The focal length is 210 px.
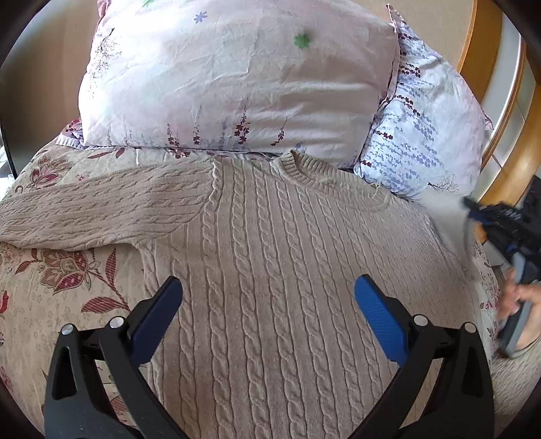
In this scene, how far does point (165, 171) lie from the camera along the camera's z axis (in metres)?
0.232

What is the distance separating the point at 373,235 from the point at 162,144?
0.335m

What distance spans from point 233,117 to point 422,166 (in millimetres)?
353

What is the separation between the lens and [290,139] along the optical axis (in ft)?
0.956

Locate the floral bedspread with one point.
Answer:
(50, 286)

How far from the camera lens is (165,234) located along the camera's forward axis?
17.4cm

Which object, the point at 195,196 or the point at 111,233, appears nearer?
the point at 111,233

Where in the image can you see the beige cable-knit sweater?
(287, 269)

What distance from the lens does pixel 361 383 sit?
12.5cm

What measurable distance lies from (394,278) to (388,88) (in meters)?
0.330

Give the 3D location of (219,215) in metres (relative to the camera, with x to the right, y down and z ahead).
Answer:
(-0.053, -0.005, 0.217)

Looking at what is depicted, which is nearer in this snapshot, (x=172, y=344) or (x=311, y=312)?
(x=172, y=344)

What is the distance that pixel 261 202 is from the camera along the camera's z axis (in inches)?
9.83

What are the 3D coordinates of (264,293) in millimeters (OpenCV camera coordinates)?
(-4, 62, 169)

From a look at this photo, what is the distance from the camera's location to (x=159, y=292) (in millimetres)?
85

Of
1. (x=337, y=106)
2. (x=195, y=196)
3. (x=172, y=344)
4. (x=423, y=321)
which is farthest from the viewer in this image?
(x=337, y=106)

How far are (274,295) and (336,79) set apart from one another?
294mm

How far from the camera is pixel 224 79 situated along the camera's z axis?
208 mm

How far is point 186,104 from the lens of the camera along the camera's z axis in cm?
22.1
